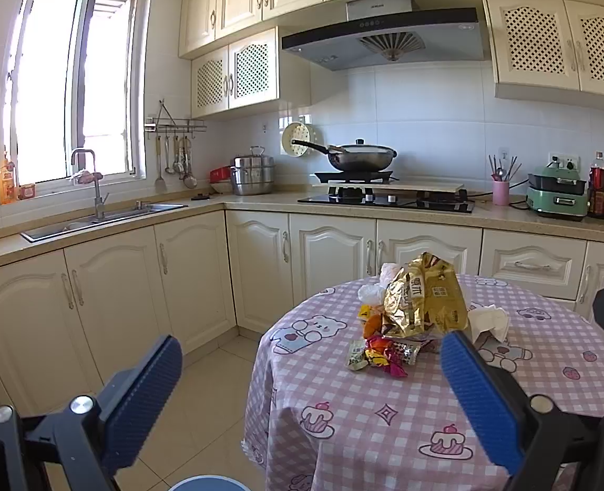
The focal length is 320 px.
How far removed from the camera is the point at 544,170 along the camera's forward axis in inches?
37.40

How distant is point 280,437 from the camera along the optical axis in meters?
0.365

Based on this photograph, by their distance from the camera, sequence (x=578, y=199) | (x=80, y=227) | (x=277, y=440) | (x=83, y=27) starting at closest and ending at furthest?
(x=277, y=440)
(x=578, y=199)
(x=80, y=227)
(x=83, y=27)

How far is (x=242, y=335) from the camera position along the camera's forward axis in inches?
71.97

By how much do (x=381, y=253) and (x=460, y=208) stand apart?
1.189ft

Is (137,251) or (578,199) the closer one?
(578,199)

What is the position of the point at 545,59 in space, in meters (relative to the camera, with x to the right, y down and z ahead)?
(0.988, -0.763, 0.875)

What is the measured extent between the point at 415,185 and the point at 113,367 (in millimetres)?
1490

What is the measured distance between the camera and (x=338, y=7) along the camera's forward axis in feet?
4.176

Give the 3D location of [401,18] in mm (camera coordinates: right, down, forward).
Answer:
(388, -901, 1011)

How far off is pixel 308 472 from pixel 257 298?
131.3cm

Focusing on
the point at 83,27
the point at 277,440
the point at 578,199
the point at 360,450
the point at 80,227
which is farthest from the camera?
the point at 83,27

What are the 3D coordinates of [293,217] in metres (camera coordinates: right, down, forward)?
(-0.039, -0.121, 1.420)

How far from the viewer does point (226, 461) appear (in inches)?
37.18

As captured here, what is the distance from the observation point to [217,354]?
1648 millimetres

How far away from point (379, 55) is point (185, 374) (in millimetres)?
1892

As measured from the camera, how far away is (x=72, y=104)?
53.82 inches

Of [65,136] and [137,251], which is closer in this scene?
[137,251]

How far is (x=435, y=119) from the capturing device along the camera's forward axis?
148.8cm

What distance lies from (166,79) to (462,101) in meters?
1.794

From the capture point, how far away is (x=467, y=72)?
132.9cm

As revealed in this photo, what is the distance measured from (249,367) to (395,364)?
4.261ft

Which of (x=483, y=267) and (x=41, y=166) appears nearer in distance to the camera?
(x=483, y=267)
